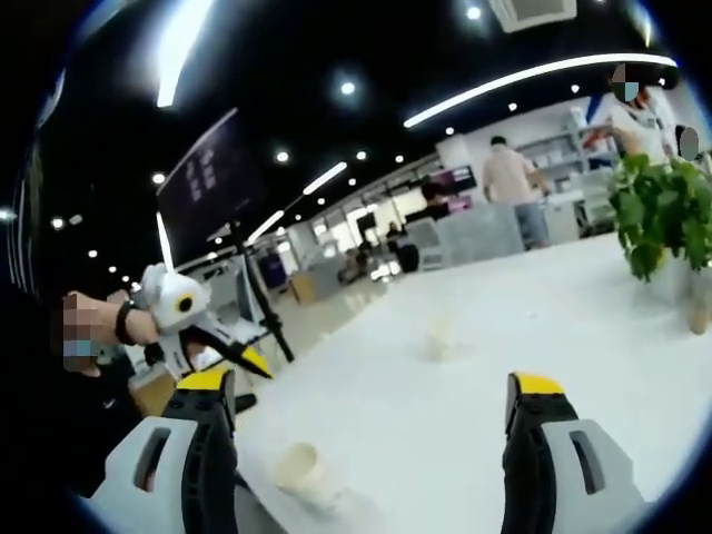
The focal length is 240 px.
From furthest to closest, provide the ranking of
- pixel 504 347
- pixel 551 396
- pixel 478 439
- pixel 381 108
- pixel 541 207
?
pixel 381 108
pixel 541 207
pixel 504 347
pixel 478 439
pixel 551 396

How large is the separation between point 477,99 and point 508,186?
2653 mm

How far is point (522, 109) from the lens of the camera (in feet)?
10.598

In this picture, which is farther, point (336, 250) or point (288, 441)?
point (336, 250)

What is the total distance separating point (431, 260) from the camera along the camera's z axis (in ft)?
8.165

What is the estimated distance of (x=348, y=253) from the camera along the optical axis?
548.4 centimetres

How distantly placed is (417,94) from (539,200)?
93.22 inches

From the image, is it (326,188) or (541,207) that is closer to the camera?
(541,207)

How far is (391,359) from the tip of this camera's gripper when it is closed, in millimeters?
467

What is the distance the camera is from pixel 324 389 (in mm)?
519

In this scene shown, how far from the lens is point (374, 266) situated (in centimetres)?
543.0

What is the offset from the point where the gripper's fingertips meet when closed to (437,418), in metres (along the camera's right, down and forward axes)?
(0.101, 0.184, 0.188)

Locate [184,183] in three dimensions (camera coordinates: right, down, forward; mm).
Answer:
(-688, -328, 638)

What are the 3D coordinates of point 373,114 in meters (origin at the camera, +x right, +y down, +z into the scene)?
(0.080, -2.462, 3.126)

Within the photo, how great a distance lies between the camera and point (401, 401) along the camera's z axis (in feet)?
1.299

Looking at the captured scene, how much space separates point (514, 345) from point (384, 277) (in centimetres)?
465.7

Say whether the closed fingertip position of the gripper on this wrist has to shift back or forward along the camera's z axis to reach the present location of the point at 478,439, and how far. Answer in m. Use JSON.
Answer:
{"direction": "forward", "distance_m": 0.111}

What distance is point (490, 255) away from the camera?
105.8 centimetres

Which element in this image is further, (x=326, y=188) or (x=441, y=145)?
(x=326, y=188)

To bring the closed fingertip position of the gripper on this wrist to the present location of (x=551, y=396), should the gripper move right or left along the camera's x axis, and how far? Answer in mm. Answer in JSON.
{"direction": "right", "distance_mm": 62}

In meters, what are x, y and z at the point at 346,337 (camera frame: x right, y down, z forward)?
(-0.076, 0.237, 0.812)

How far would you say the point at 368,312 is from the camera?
1.005 m

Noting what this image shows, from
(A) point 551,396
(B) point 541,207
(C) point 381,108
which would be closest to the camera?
(A) point 551,396

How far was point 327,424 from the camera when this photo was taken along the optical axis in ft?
1.275

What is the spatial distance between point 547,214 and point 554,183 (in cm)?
227.7

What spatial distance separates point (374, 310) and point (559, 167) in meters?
4.711

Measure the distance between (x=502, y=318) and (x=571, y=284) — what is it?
0.832 feet
